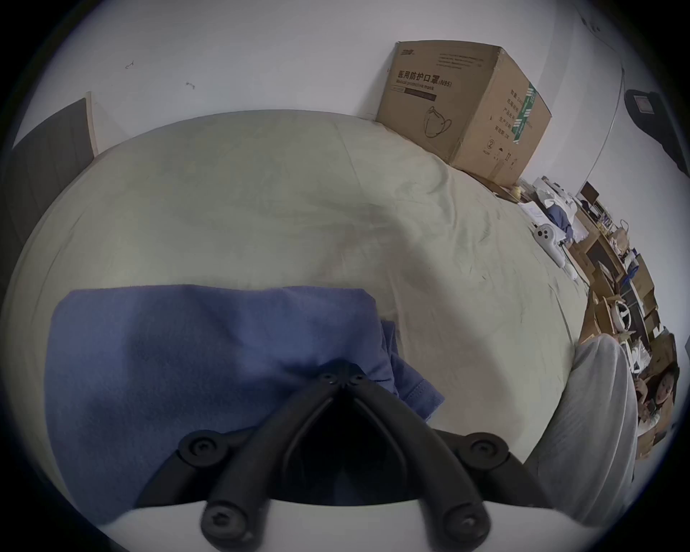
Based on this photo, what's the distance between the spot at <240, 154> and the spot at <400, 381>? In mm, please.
389 mm.
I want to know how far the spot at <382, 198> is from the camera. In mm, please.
261 mm.
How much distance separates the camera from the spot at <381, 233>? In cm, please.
21.1 cm.
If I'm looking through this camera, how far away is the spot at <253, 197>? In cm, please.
20.8 cm.
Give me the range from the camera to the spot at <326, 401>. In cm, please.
7.5 cm.
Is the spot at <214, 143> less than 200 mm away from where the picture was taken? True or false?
False.
